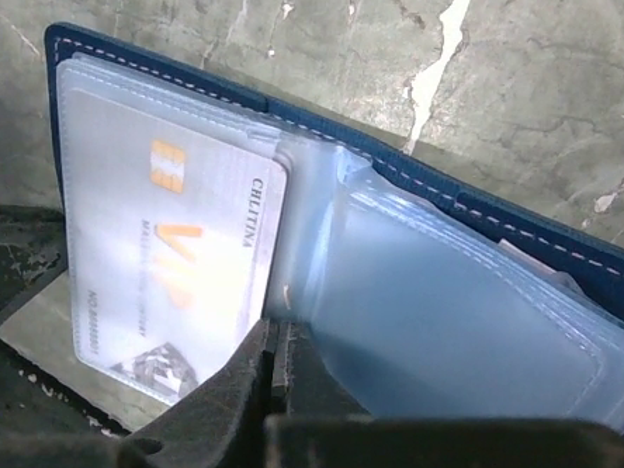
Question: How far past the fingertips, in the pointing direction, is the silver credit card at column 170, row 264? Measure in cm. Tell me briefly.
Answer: Roughly 1.5 centimeters.

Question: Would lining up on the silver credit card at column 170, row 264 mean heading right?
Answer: no

